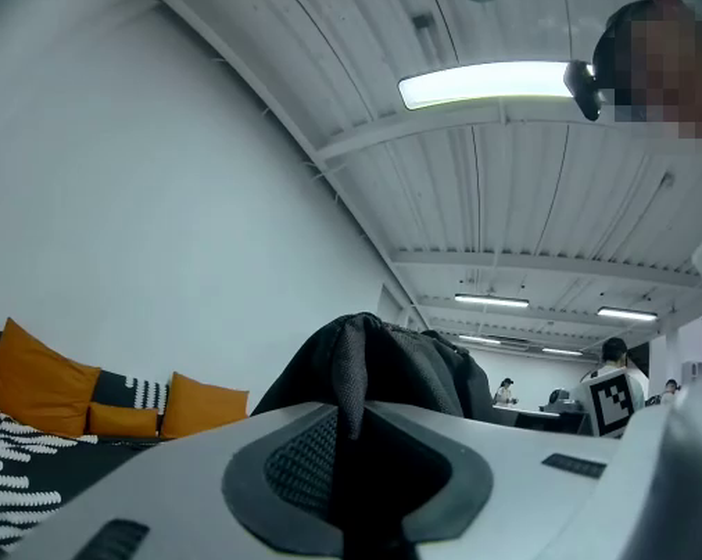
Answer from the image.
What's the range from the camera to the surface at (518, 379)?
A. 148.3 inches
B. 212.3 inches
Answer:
A
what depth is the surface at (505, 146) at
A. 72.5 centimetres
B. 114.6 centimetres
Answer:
B
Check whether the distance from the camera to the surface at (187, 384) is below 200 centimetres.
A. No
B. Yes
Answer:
B
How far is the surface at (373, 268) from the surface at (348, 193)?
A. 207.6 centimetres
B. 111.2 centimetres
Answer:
B
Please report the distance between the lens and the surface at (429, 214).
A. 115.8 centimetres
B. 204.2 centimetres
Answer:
B
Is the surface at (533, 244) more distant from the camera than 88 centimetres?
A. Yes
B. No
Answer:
A
